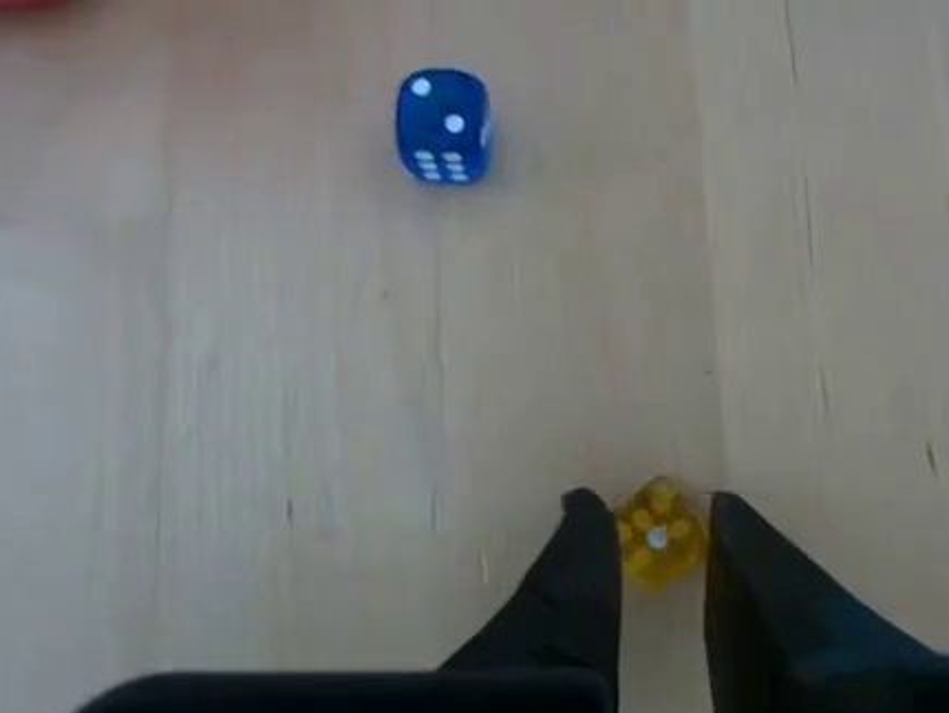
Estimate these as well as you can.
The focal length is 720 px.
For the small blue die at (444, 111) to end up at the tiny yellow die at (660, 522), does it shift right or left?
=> right
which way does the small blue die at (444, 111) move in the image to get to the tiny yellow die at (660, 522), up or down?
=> down
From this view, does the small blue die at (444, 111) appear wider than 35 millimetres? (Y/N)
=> N.
